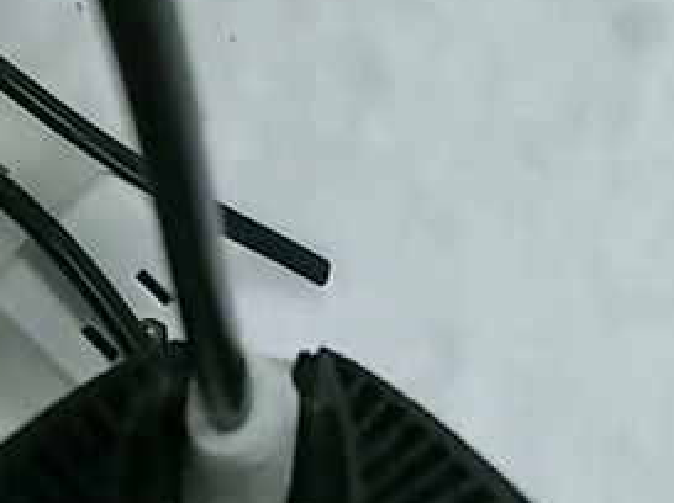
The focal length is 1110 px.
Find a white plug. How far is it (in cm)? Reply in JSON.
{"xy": [225, 496], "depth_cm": 12.4}
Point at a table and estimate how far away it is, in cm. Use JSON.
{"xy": [670, 16], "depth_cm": 19.9}
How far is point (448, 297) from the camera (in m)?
0.195
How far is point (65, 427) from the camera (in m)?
0.115
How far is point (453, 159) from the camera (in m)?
0.196
